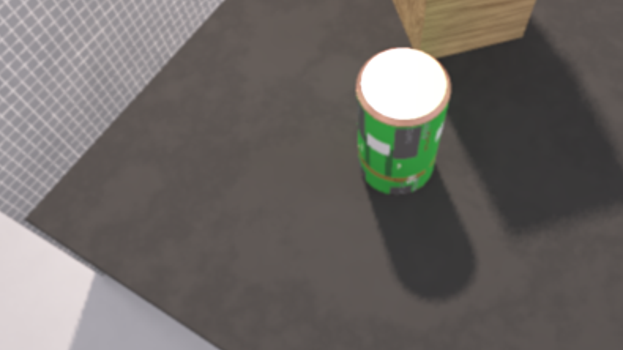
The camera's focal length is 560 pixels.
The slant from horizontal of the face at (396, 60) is 1°.
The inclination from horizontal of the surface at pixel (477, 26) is 90°.
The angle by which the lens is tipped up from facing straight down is 27°.
